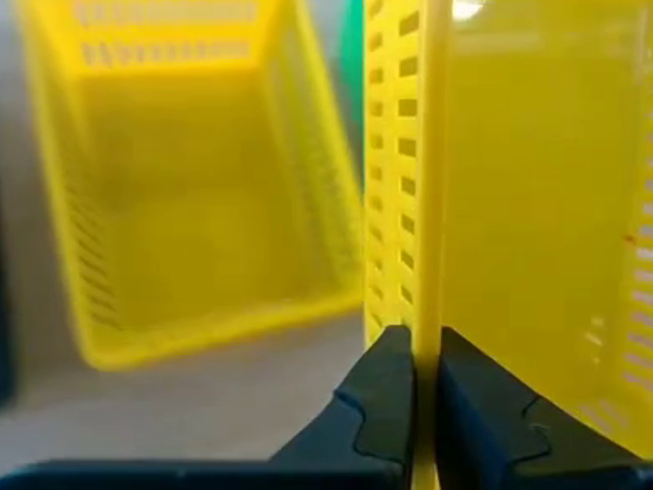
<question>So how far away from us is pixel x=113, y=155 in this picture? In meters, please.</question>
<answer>Depth: 0.268 m.</answer>
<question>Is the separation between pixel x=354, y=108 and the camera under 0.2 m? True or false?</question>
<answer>false</answer>
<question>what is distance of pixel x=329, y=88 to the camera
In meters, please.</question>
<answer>It's 0.250 m away.</answer>
